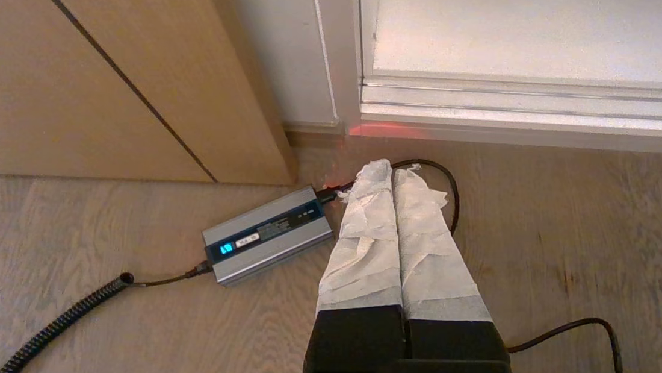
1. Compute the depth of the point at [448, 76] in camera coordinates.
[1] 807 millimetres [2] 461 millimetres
1
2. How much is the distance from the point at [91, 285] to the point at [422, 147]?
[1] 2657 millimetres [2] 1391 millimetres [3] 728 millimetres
3
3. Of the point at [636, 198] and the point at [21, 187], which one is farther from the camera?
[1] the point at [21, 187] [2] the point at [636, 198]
1
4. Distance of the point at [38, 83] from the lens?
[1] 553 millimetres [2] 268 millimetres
1
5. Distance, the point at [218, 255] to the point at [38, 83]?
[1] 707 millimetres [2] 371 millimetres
2
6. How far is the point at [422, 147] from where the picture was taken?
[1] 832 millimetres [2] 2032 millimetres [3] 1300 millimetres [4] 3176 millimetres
1
